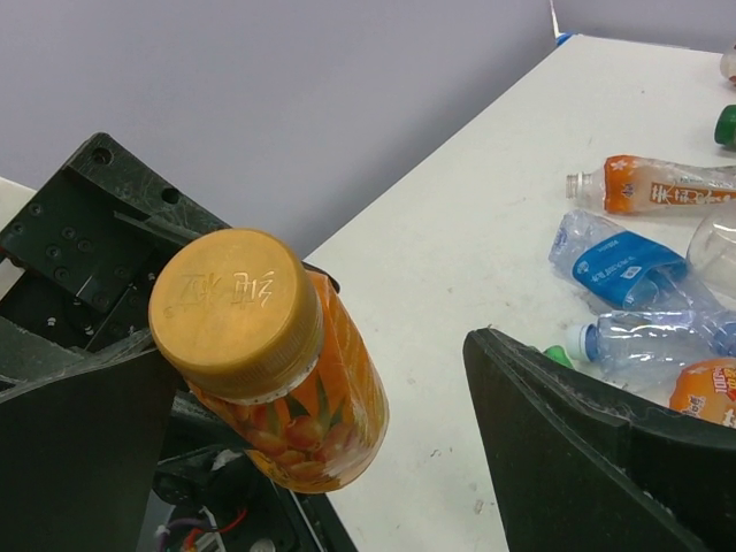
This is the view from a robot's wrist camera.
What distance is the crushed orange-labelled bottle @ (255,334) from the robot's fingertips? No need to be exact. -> 4 cm
